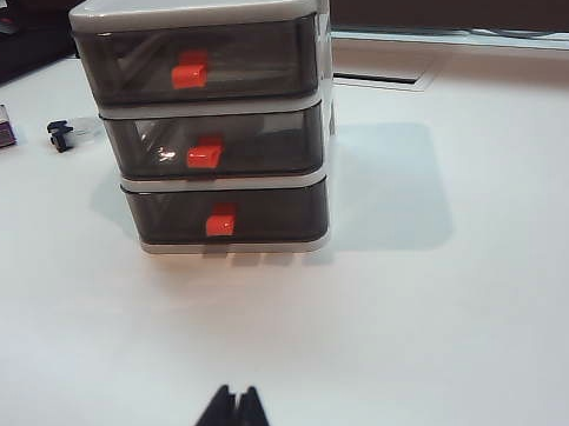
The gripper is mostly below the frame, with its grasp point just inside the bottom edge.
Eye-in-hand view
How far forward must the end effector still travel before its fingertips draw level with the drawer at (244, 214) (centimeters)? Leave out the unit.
22.6

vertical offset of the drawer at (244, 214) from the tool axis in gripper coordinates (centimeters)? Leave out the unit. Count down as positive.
10.6

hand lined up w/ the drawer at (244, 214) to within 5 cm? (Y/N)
N

